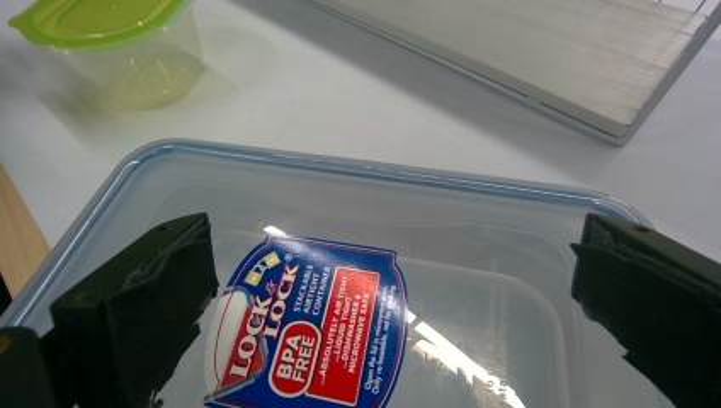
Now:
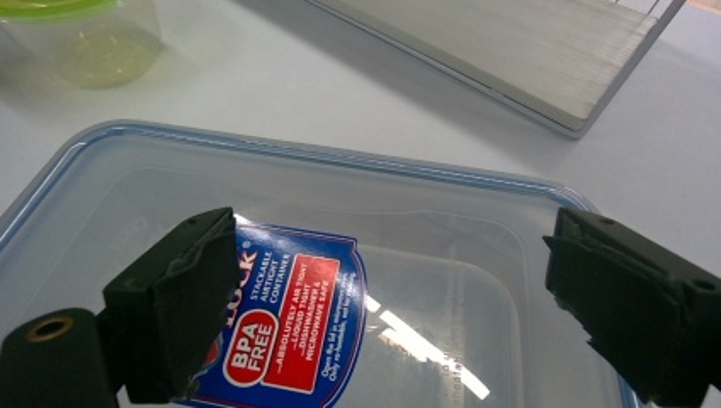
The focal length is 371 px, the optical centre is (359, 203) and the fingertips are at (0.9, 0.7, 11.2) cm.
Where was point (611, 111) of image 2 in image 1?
[658, 114]
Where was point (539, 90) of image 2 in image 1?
[578, 97]
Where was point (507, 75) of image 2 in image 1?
[544, 82]
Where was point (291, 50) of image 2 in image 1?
[323, 65]
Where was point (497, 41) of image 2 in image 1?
[532, 48]
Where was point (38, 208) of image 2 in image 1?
[98, 222]
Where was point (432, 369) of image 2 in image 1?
[476, 385]
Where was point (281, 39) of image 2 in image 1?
[313, 55]
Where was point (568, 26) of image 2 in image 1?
[608, 29]
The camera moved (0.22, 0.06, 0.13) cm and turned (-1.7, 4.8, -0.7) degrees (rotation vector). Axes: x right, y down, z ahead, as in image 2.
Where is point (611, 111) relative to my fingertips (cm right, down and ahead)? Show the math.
Match in image 1: (658, 114)
Lens distortion: small
Without the rotation = (658, 114) rotated by (1.7, -4.8, 0.7) degrees = (613, 111)
Disparity in x = 613 - 611 = 2 px, too small to triangulate
Depth by eye ~ 25.0 cm
Right of the camera ~ 17.1 cm
Down from the camera ~ -6.3 cm
From the fingertips = (right, down, depth) - fingertips = (17.1, -6.3, 25.0) - (0.9, 0.7, 11.2) = (16.2, -7.0, 13.8) cm
Is that point where the fingertips would close? no
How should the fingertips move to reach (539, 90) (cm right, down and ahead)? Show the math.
Match in image 1: (578, 97)
Lens distortion: small
Without the rotation = (578, 97) rotated by (1.7, -4.8, 0.7) degrees = (541, 92)
Disparity in x = 541 - 539 = 2 px, too small to triangulate
Depth by eye ~ 24.1 cm
Right of the camera = (x - centre x) * depth / focal length = (539 - 359) * 24.1 / 371 = 11.7 cm
Down from the camera = (y - centre y) * depth / focal length = (90 - 203) * 24.1 / 371 = -7.3 cm
From the fingertips = (right, down, depth) - fingertips = (11.7, -7.3, 24.1) - (0.9, 0.7, 11.2) = (10.8, -8.0, 12.9) cm
Is that point where the fingertips would close? no
